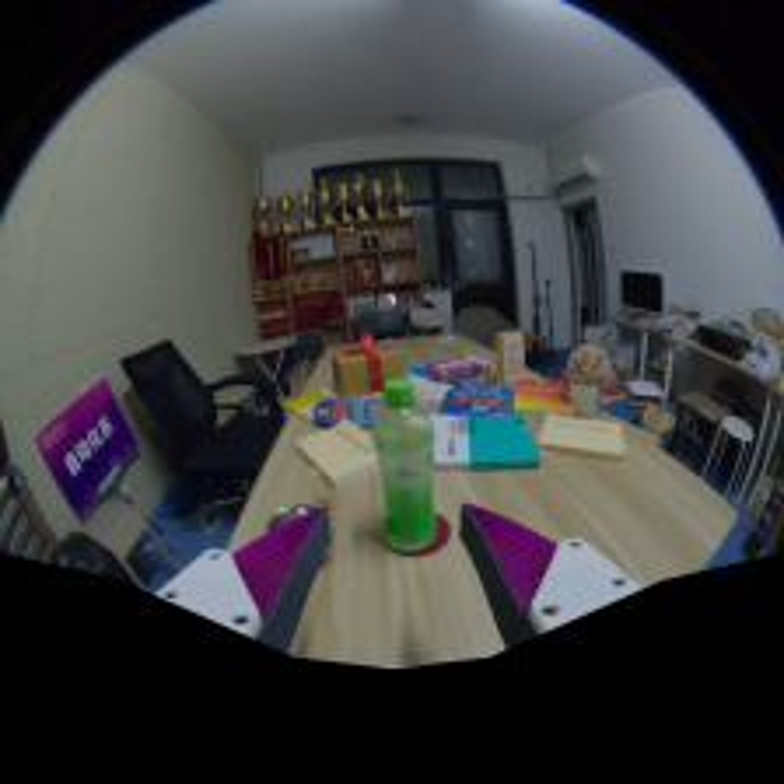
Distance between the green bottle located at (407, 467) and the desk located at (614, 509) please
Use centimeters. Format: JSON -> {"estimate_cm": 32.2}
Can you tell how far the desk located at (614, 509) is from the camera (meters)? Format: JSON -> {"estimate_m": 0.328}
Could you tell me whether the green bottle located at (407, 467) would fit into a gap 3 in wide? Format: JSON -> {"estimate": true}
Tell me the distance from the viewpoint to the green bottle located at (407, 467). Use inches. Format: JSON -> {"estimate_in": 11.4}
